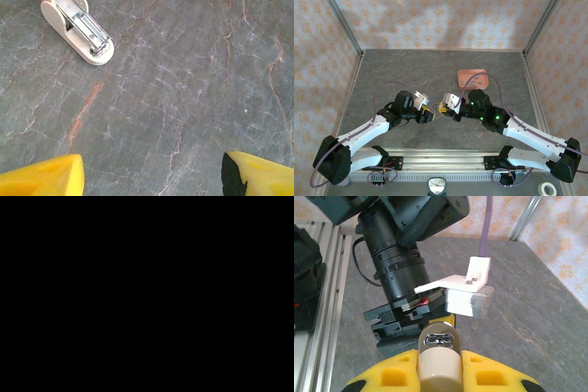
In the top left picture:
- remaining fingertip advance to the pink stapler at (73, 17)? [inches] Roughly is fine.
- Looks like 5 inches.
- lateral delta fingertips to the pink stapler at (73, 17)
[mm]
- Should be 62 millimeters left.
